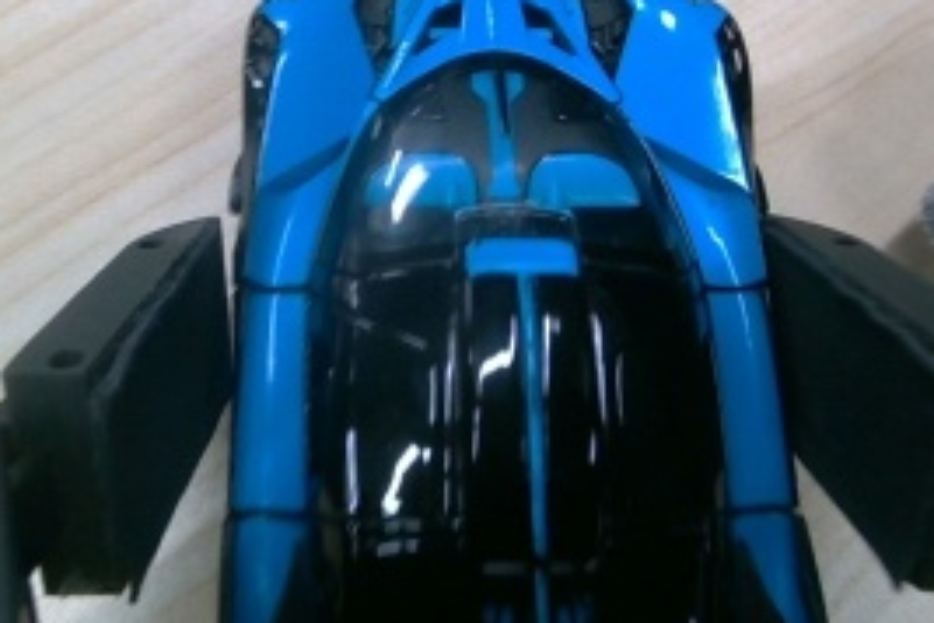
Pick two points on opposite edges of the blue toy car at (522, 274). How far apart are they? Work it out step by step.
Physical size ≈ 5.9 cm
Opposite edges: (236, 274), (764, 274)
Size in pixels = 764 - 236 = 528 px
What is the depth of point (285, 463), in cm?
7.7
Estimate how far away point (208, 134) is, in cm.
12.2
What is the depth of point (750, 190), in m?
0.088
